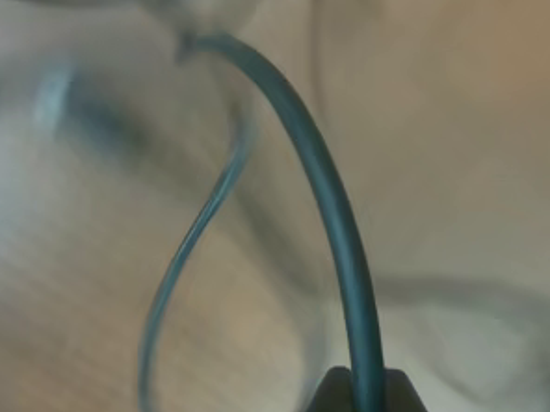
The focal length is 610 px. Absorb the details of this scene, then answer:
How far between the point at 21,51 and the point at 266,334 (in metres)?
0.15

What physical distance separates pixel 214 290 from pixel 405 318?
0.277 ft

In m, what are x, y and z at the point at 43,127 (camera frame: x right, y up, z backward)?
(-0.092, 0.032, -0.260)

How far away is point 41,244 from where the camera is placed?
27.2 cm

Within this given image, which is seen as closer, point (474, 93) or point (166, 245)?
point (474, 93)

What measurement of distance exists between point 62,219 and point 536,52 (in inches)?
8.25

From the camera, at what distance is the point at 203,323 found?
27.4cm

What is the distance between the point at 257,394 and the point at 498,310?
0.377 feet

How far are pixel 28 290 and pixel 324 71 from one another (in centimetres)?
15.7

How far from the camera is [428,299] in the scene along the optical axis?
26.1 centimetres

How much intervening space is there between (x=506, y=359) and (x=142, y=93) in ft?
0.64

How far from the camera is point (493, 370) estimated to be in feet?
0.87

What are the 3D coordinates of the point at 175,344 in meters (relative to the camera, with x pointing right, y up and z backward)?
(-0.042, -0.060, -0.277)

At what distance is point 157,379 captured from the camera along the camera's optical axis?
28.2 centimetres

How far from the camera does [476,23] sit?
232 mm

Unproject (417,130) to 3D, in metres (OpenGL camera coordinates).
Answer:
(0.060, 0.031, -0.245)

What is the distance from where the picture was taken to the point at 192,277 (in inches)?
10.60

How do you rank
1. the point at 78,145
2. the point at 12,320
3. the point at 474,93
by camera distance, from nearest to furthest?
the point at 474,93 < the point at 78,145 < the point at 12,320

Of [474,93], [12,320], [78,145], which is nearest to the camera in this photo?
[474,93]

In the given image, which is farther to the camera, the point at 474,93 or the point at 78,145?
the point at 78,145

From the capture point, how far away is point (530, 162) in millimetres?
243

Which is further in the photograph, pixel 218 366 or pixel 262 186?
pixel 218 366

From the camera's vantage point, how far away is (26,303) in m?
0.28
